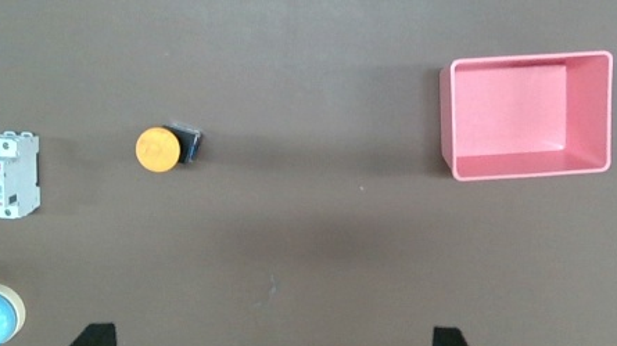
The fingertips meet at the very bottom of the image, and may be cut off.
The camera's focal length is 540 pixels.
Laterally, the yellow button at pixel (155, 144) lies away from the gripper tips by 4.8 inches to the left.
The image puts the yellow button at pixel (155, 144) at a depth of 18.1 inches.
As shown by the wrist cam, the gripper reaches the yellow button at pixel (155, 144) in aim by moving up.
